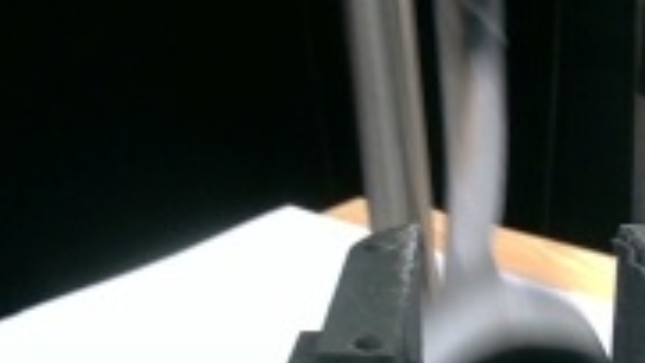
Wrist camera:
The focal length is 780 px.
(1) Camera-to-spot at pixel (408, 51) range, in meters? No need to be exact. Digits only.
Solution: 0.2
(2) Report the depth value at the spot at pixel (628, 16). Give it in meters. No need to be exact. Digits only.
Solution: 1.5
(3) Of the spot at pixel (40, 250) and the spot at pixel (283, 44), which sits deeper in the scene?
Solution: spot at pixel (283, 44)
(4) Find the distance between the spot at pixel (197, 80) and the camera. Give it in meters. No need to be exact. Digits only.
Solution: 1.2
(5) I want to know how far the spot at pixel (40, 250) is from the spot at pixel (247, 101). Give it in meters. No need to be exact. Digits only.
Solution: 0.4
